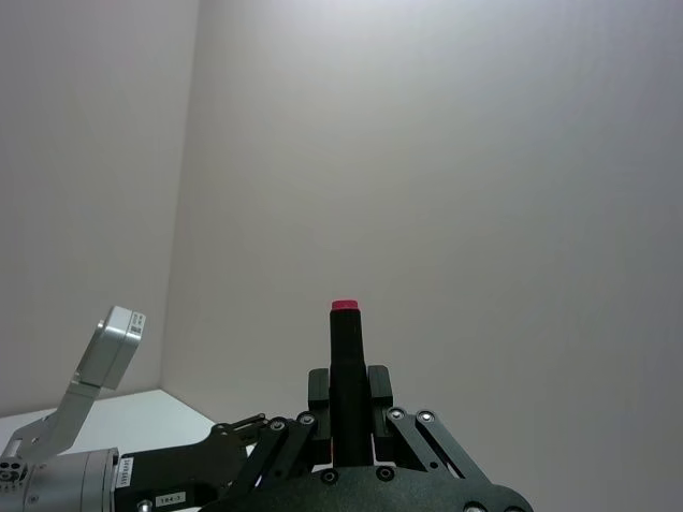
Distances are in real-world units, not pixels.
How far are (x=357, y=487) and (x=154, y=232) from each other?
88.3 cm

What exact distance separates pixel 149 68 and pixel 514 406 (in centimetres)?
86.9

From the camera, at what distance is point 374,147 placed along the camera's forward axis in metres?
0.59

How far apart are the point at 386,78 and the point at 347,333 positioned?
502 mm

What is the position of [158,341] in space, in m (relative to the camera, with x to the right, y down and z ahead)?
(-0.403, 0.189, 0.922)

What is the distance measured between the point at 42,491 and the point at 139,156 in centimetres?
69.8

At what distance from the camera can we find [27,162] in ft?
2.27

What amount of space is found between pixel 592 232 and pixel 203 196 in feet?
2.28

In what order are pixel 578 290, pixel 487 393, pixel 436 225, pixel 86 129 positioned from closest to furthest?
1. pixel 578 290
2. pixel 487 393
3. pixel 436 225
4. pixel 86 129

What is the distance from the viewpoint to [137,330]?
272mm

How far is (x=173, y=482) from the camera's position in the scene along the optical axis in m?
0.31

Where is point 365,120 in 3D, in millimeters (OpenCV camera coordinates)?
(34, -194, 606)

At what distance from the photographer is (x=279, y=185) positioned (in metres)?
0.71

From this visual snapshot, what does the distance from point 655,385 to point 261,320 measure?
545 mm

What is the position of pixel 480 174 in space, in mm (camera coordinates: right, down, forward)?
(162, -95, 493)

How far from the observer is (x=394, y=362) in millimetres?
555

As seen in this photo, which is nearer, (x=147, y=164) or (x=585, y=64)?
(x=585, y=64)

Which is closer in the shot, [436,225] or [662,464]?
[662,464]

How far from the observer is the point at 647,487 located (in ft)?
1.25

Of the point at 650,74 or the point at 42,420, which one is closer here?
the point at 42,420

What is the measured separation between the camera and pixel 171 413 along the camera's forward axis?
81.0 cm

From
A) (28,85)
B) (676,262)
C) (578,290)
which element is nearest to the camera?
(676,262)

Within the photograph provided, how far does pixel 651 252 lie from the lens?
38.6 cm
